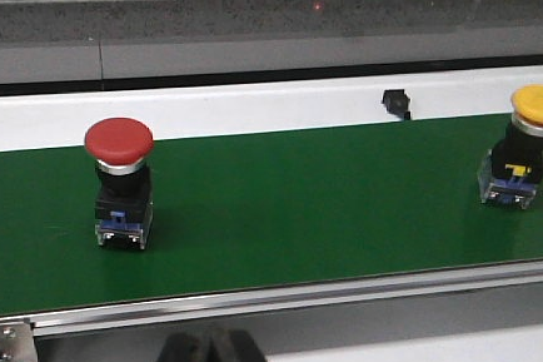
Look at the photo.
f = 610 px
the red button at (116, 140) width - 1.4 inches
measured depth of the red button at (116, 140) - 13.1 inches
